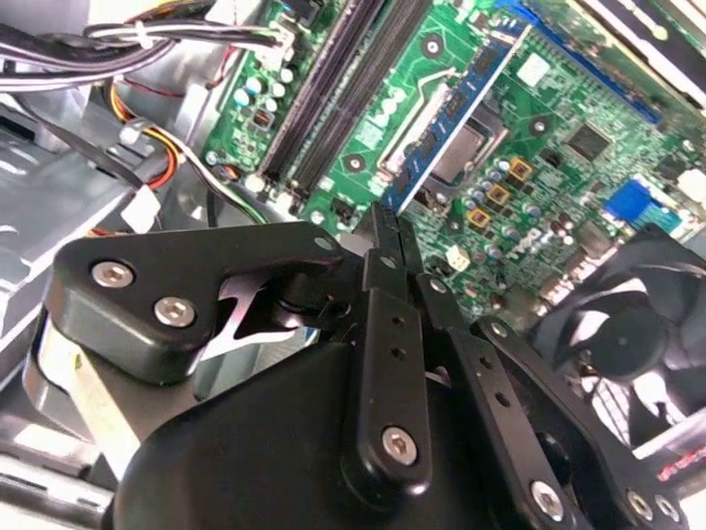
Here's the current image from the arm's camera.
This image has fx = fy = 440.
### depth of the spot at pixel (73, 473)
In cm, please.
It's roughly 18.8 cm from the lens.

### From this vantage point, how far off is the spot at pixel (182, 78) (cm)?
25.3 cm.

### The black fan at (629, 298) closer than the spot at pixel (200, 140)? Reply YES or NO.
YES.

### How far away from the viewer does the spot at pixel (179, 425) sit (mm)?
Around 61 mm.

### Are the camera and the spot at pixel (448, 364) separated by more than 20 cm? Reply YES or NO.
NO.

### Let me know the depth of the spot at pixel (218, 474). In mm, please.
I'd estimate 56 mm.

